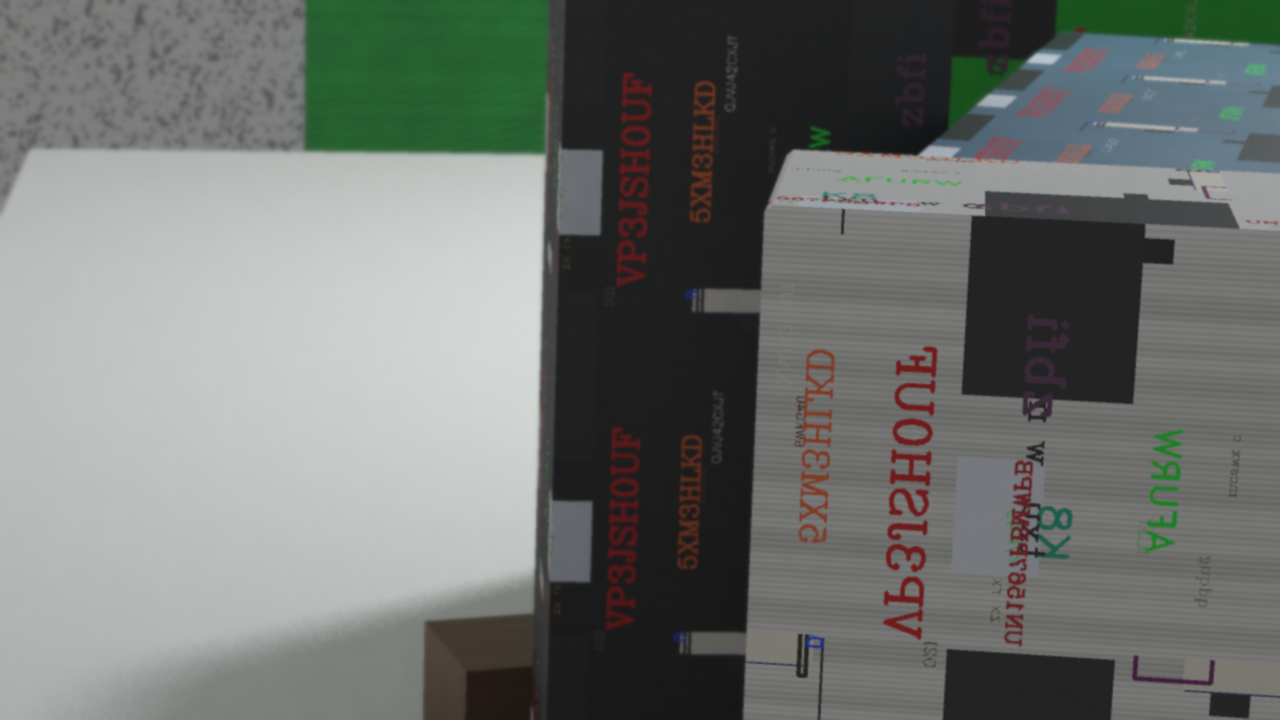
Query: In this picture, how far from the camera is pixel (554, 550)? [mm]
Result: 549 mm
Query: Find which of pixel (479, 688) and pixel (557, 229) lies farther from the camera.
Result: Pixel (479, 688)
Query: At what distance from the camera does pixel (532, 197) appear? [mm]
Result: 1303 mm
